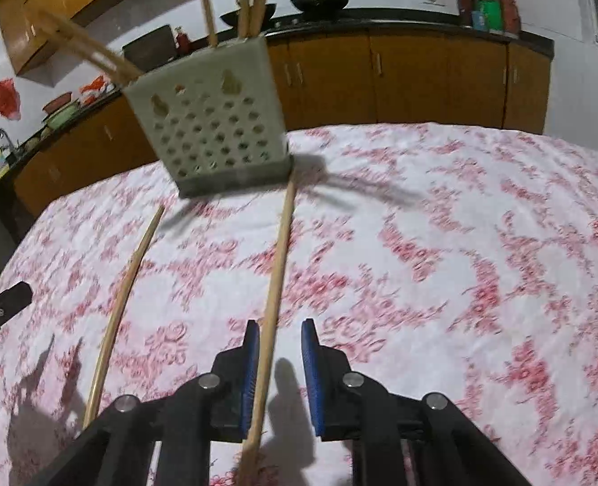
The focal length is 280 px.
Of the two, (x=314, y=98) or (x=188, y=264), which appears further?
(x=314, y=98)

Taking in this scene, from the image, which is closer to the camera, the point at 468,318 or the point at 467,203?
the point at 468,318

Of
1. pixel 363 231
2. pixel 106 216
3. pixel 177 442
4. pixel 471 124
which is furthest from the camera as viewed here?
pixel 471 124

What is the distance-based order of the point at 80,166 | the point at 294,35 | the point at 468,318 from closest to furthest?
the point at 468,318
the point at 294,35
the point at 80,166

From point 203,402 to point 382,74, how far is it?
1.443m

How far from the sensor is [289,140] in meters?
0.341

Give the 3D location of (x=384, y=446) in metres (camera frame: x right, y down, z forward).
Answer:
(0.020, 0.045, 0.047)

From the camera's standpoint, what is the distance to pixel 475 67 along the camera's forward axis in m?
0.997

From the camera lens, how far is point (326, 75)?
45.40 inches

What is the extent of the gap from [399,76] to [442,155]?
3.826 feet

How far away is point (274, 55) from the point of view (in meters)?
1.087

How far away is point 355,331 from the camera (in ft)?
0.492

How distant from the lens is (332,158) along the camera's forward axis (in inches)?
11.51

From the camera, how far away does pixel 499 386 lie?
106mm

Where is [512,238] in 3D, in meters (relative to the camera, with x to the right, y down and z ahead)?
(0.176, -0.008, 0.176)

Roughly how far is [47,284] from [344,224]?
0.354 metres

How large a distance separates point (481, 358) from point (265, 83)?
9.75 inches

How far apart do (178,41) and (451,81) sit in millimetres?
1685

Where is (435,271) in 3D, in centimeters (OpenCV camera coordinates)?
(9.3, 1.8, 16.9)

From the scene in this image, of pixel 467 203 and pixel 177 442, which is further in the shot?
pixel 467 203

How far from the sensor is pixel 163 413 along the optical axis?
0.056m

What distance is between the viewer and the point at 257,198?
261 millimetres

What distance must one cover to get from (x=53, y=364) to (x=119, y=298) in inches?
3.90
